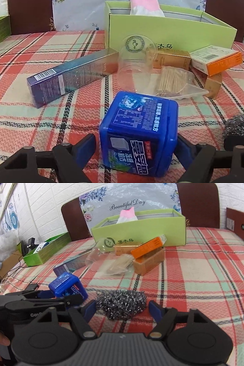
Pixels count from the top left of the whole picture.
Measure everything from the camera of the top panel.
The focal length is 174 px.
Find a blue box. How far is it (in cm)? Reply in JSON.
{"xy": [139, 134], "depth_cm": 11.0}
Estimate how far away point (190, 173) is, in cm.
6.8
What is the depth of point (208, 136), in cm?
18.0
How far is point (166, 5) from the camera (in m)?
0.403
